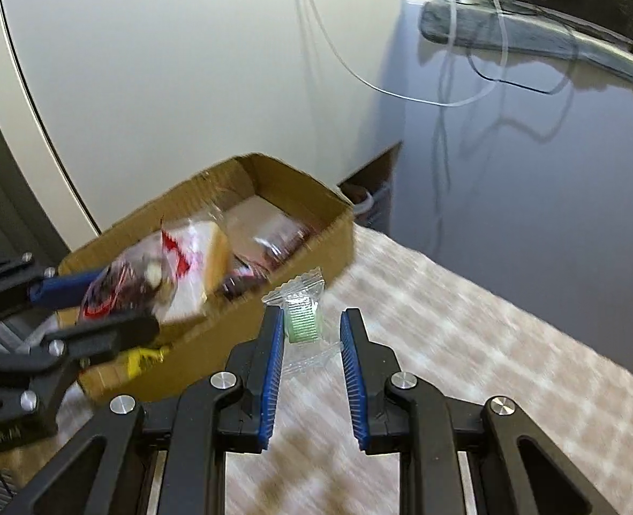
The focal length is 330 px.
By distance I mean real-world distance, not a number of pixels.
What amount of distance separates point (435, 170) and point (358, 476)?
0.665 m

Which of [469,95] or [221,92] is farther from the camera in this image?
[469,95]

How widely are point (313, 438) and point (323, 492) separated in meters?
0.041

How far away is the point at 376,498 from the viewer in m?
0.170

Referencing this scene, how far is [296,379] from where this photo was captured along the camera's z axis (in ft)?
0.777

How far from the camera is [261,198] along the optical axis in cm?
38.4

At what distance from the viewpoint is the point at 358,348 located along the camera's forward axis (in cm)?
9.7

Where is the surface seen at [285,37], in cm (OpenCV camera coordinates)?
(-4.0, -29.1, 36.9)

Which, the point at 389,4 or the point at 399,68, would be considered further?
the point at 399,68

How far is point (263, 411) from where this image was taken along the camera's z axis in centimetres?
7.4

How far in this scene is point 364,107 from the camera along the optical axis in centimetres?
56.1

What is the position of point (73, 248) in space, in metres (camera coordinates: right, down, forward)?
(-0.268, -0.005, 0.292)

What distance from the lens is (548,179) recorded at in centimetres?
50.3

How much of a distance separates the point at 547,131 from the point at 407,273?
434 millimetres

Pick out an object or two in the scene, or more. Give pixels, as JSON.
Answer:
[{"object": "green candy sachet", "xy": [301, 319]}]

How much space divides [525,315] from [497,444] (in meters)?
0.239

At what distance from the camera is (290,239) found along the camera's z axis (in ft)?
0.931

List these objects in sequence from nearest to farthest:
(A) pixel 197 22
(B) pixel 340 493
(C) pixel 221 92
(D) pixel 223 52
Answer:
1. (B) pixel 340 493
2. (A) pixel 197 22
3. (D) pixel 223 52
4. (C) pixel 221 92
